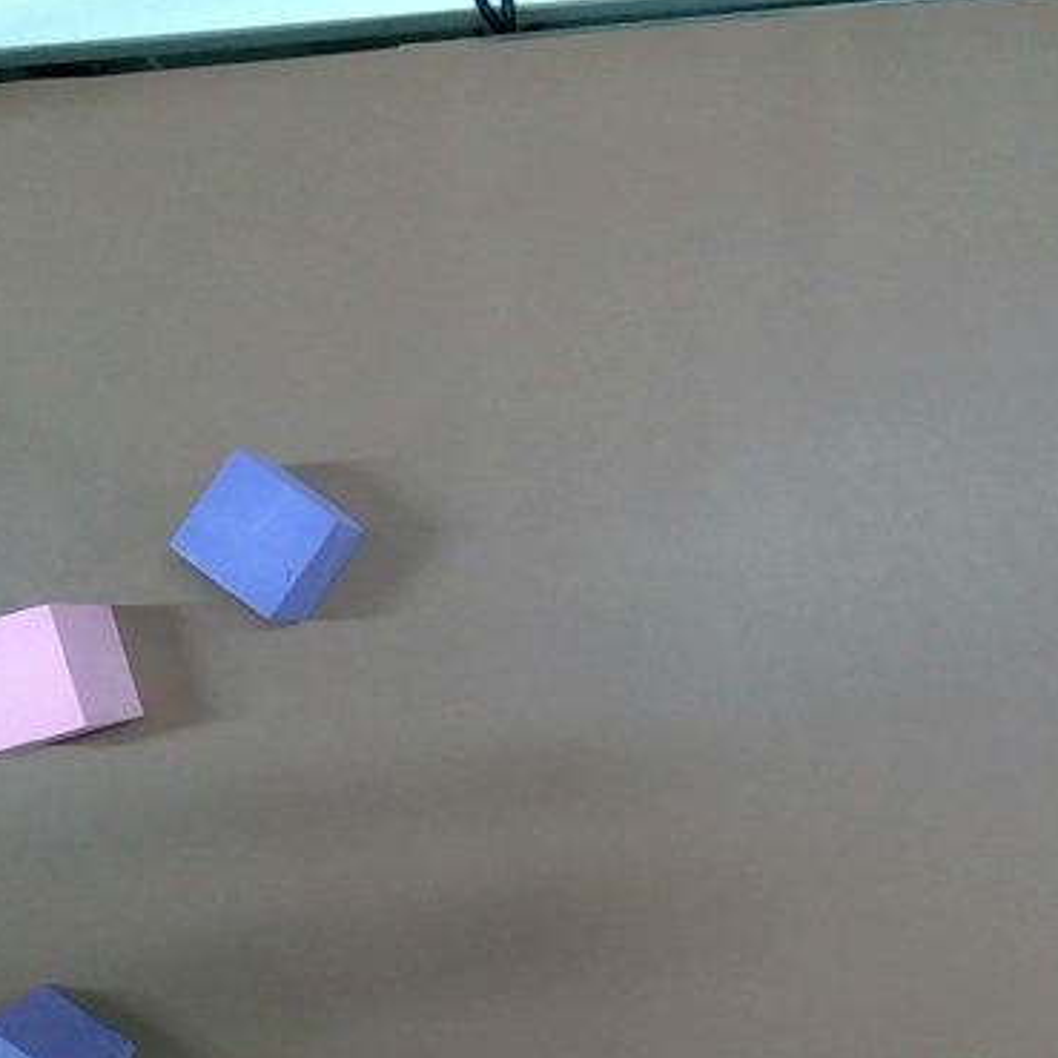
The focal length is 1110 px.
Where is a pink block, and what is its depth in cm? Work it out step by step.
Pixel: (35, 675)
Endpoints: (19, 611), (55, 737)
Size in the image = sqrt((55 - 19)^2 + (737 - 611)^2) = 131 px
True size ≈ 6.3 cm
Depth = focal length * true size / size in the image = 1110 * 6.3 / 131 = 53.4 cm
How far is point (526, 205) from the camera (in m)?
0.577
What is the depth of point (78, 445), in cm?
58.2
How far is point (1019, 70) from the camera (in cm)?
57.4
